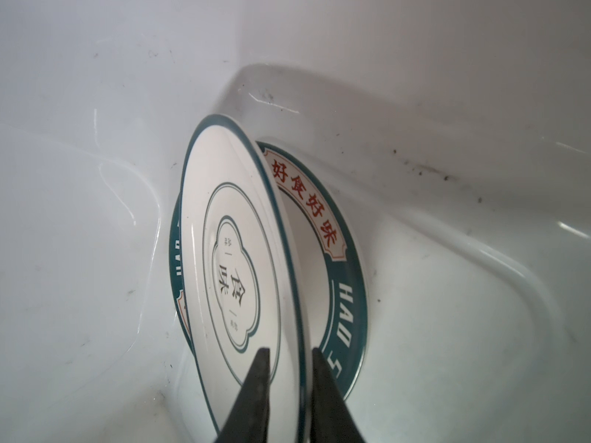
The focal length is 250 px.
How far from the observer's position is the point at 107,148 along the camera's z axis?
6.27 inches

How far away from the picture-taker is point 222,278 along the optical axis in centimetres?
16.0

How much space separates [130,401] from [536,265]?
0.371m

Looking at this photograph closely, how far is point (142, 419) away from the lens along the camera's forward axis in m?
0.279

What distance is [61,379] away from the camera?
0.700 feet

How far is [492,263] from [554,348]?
35mm

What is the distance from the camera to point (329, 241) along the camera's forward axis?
13.2 centimetres

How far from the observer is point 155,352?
278 millimetres

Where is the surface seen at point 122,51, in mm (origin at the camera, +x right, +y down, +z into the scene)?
(-96, -88, 134)

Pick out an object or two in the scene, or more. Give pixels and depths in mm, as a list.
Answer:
- white emblem plate (234, 249): 137 mm
- lettered-rim plate (341, 268): 127 mm

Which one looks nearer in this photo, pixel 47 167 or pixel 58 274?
pixel 47 167

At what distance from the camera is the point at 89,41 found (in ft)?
0.403

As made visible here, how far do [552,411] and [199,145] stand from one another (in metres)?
0.190

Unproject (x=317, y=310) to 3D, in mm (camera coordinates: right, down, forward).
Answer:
(12, 47, 143)

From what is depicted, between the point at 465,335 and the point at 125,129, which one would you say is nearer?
the point at 465,335

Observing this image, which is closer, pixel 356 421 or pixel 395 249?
pixel 395 249

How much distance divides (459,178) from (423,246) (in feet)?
0.107

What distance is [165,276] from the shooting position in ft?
0.797
